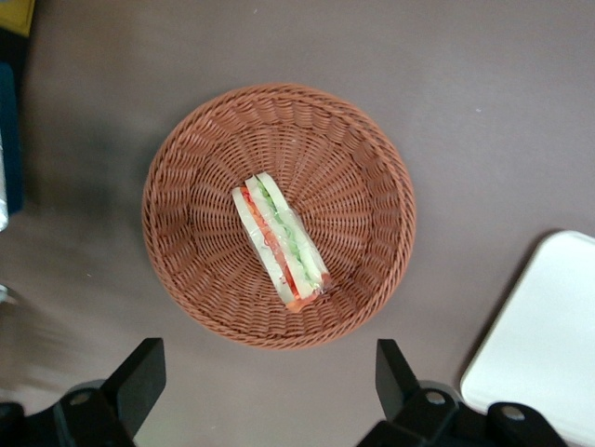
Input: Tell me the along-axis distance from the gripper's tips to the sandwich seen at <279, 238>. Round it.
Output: roughly 0.19 meters
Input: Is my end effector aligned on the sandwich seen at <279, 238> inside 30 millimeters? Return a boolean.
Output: true
